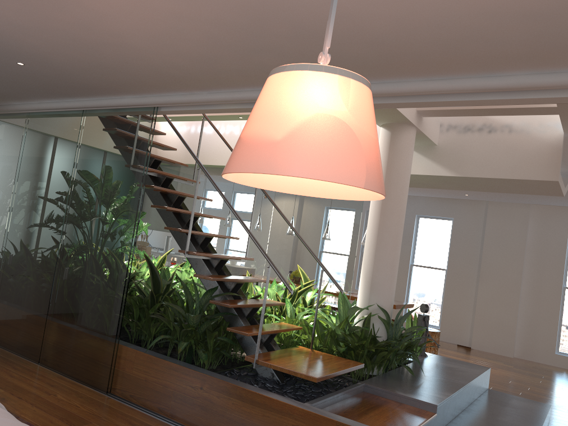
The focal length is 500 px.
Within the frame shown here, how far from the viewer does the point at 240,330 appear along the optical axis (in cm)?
357

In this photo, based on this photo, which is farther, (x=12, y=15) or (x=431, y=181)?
(x=431, y=181)

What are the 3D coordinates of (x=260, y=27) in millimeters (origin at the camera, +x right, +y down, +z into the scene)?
(-114, -882, 2370)

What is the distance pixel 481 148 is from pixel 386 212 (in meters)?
1.26

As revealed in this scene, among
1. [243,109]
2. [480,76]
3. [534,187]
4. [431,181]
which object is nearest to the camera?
[480,76]

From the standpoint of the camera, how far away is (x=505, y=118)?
4.77 metres

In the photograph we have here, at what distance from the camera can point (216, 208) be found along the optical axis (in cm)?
673

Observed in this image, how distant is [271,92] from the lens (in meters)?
1.00

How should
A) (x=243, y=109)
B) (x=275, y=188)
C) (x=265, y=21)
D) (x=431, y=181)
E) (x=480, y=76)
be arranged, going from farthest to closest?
1. (x=431, y=181)
2. (x=243, y=109)
3. (x=480, y=76)
4. (x=265, y=21)
5. (x=275, y=188)

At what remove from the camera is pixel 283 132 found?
0.94 meters

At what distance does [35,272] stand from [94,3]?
300 cm

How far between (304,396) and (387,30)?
2.41 meters

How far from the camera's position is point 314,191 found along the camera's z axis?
125 cm

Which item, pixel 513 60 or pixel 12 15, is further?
pixel 12 15

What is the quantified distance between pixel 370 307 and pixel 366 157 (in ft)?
11.8

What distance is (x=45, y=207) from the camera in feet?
15.1

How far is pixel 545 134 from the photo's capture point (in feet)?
15.0

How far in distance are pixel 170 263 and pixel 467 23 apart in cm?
574

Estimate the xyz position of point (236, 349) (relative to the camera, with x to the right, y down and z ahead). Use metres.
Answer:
(-0.43, 1.22, 4.42)

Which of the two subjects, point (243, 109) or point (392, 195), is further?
point (392, 195)

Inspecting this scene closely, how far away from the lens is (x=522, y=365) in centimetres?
801

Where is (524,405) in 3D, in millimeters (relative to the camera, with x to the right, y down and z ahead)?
(2322, 1858, 4811)

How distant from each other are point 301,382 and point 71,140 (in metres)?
2.94
